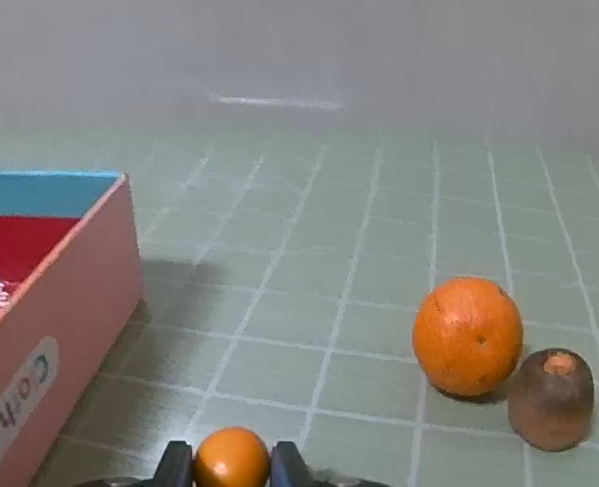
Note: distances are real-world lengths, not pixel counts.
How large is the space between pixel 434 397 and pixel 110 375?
0.120 meters

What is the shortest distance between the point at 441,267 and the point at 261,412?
12.5cm

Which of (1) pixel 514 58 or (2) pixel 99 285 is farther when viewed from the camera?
(1) pixel 514 58

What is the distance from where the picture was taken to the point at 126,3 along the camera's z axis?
468 millimetres

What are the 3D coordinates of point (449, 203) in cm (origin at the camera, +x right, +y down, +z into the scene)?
(8.7, -2.4, 34.6)

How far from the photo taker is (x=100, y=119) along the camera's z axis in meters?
0.523

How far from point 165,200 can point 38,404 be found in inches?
7.86

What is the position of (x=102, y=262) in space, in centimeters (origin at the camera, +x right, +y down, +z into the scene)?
(-7.2, 0.6, 21.3)

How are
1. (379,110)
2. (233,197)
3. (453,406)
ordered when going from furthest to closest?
(379,110) > (233,197) > (453,406)

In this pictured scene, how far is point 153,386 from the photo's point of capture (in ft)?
0.694

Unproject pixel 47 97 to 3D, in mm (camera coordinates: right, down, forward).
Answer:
(-232, -142, 525)

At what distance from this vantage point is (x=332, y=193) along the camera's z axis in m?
0.359

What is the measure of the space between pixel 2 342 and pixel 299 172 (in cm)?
26.1

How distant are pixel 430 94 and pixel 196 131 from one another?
184 millimetres

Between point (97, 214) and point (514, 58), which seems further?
point (514, 58)

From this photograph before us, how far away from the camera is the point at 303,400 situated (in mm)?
205

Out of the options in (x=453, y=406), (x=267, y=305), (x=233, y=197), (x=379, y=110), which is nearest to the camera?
(x=453, y=406)

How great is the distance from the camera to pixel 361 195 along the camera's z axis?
35.5 centimetres

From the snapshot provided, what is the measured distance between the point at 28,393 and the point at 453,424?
138mm

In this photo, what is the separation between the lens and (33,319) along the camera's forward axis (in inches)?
6.50

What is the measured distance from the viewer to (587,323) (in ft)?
0.799

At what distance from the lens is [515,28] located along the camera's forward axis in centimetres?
40.5

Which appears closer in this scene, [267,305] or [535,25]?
[267,305]
